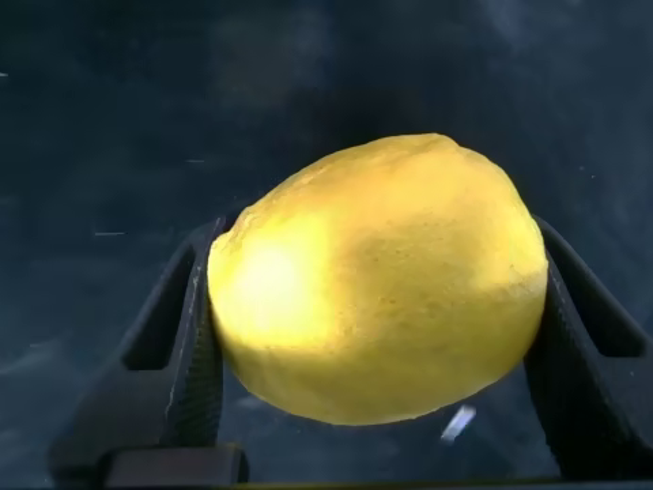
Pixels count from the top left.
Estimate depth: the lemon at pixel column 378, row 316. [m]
approximately 0.075 m
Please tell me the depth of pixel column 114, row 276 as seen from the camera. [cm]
approximately 13.7 cm
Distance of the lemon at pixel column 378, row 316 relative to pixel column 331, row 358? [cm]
approximately 1.1 cm
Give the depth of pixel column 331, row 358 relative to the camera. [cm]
approximately 7.7 cm
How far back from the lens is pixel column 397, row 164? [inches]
approximately 3.2 in
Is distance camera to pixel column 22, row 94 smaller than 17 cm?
yes
